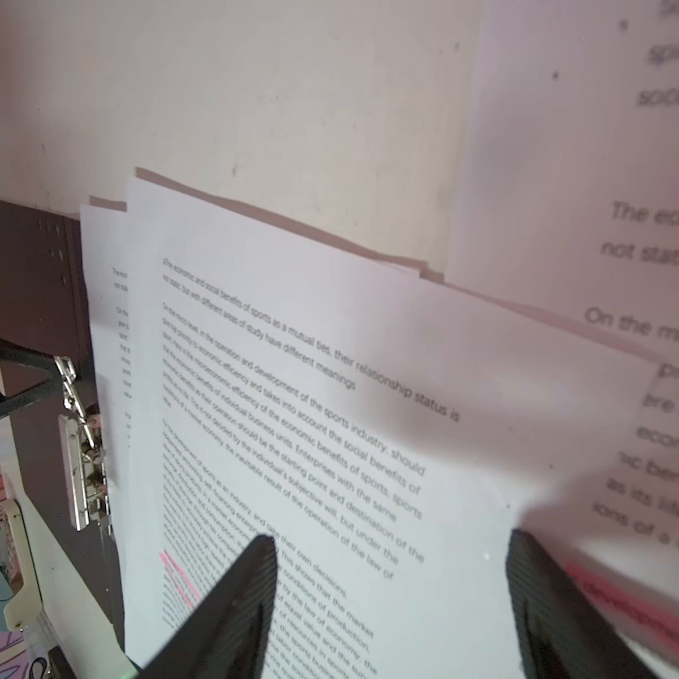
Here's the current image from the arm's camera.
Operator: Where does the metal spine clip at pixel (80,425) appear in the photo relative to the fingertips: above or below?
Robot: In the photo, the metal spine clip at pixel (80,425) is above the fingertips.
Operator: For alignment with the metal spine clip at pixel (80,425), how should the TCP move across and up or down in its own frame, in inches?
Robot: Shift 7.3 in left and 2.5 in down.
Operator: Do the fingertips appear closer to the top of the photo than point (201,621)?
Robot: Yes.
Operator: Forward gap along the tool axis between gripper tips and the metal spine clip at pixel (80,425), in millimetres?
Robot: The metal spine clip at pixel (80,425): 126 mm.
